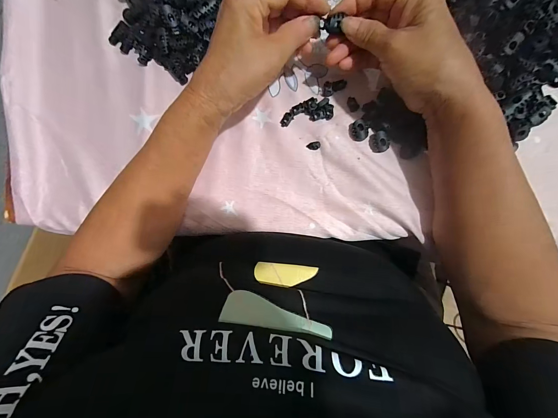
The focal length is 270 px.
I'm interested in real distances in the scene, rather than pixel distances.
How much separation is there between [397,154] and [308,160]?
0.097 m

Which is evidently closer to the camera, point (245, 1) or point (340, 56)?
point (245, 1)

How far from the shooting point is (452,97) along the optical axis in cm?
21.8

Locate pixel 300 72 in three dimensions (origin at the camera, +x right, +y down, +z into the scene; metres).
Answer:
(0.025, -0.158, 0.312)

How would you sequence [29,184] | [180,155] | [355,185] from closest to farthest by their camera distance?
[180,155] < [355,185] < [29,184]

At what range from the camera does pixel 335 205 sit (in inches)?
11.74

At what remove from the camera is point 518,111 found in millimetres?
276

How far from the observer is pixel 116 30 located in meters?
0.330

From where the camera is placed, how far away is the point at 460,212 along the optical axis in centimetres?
24.5

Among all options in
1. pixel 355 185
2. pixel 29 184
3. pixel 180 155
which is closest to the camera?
pixel 180 155

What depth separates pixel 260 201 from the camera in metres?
0.310

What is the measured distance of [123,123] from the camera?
1.099ft

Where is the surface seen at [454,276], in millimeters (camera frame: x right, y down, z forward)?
(171, 65, 263)

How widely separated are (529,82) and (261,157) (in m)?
0.280

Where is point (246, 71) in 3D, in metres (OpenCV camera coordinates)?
(-0.027, -0.113, 0.223)

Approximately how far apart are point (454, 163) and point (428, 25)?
0.112m

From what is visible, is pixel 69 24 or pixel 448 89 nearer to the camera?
pixel 448 89

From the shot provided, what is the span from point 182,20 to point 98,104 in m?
0.146

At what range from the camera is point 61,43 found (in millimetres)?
339

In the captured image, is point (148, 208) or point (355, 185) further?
point (355, 185)

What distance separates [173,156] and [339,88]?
0.195 m

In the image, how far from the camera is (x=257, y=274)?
23.6 cm

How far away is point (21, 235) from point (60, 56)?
584mm
